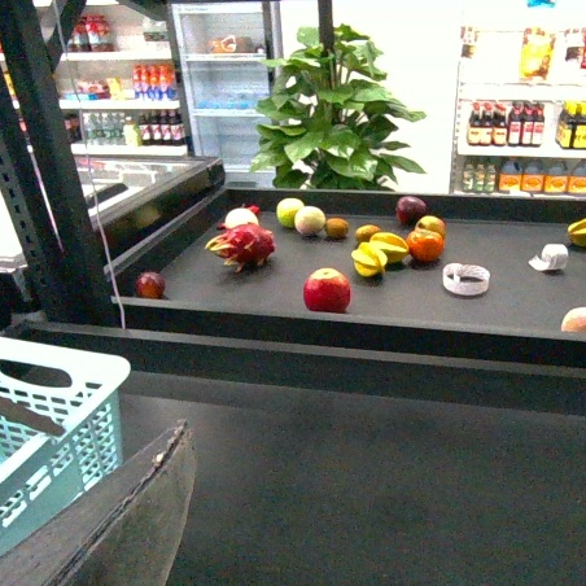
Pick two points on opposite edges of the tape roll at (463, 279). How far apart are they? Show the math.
Actual size: about 9.5 cm
Opposite edges: (444, 279), (489, 279)
Size in the image = 489 - 444 = 45 px
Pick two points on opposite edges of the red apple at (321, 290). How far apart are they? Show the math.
Actual size: about 9.0 cm
Opposite edges: (304, 290), (350, 290)
Size in the image = 350 - 304 = 46 px
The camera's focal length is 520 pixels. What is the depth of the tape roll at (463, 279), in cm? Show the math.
Distance = focal length * actual size / size in the image = 520 * 9.5 / 45 = 109.8 cm
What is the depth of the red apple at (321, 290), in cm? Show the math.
Distance = focal length * actual size / size in the image = 520 * 9.0 / 46 = 101.7 cm
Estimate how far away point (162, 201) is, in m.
1.315
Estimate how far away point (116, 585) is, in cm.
7.2
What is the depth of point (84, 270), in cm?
86.9
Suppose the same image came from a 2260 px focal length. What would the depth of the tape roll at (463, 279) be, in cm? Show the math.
Distance = focal length * actual size / size in the image = 2260 * 9.5 / 45 = 477.1 cm
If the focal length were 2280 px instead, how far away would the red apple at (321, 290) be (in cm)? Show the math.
Distance = focal length * actual size / size in the image = 2280 * 9.0 / 46 = 446.1 cm
